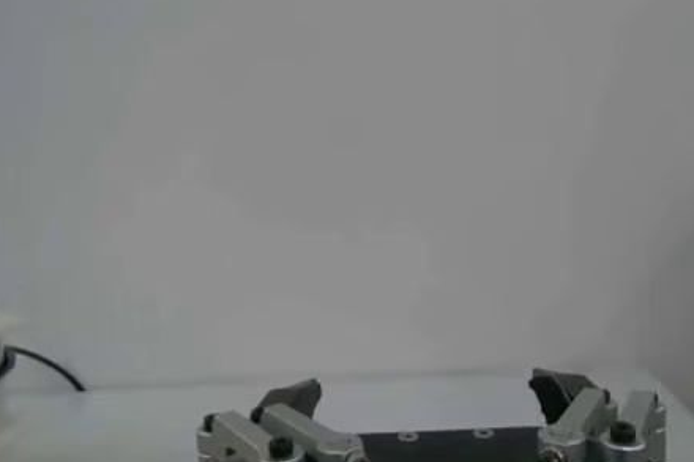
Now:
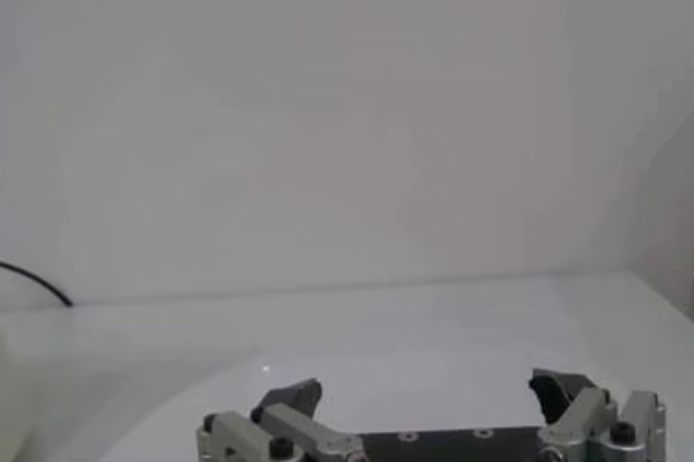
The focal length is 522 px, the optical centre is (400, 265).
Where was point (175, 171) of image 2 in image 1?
[193, 261]
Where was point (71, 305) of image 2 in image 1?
[83, 389]
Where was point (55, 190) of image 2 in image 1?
[75, 277]
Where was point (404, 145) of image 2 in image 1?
[417, 241]
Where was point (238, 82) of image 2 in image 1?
[257, 179]
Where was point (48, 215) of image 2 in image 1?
[66, 301]
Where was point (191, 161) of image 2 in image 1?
[208, 253]
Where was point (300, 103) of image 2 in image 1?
[316, 199]
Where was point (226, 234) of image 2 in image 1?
[240, 323]
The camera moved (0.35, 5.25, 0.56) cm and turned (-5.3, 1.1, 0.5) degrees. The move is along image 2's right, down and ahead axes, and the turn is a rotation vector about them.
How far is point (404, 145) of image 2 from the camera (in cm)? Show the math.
Same point in image 1: (417, 241)
Lens distortion: small
Corrected for the turn = (417, 241) rotated by (5.3, -1.1, -0.5) degrees = (407, 192)
Disparity in y = 192 - 145 = 47 px
Pixels from centre = 192 - 265 = -73 px
Depth = (focal length · move down - pixels from centre · move ahead) / disparity = (522 · 5.25 - (-73) · 0.56) / 47 = (2740.5 - (-40.88)) / 47 = 2781.38 / 47 = 59.2 cm
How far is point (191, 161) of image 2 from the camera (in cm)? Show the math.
Same point in image 1: (208, 253)
Lens distortion: small
Corrected for the turn = (208, 253) rotated by (5.3, -1.1, -0.5) degrees = (195, 206)
Disparity in y = 206 - 161 = 45 px
Pixels from centre = 206 - 265 = -59 px
Depth = (focal length · move down - pixels from centre · move ahead) / disparity = (522 · 5.25 - (-59) · 0.56) / 45 = (2740.5 - (-33.04)) / 45 = 2773.54 / 45 = 61.6 cm
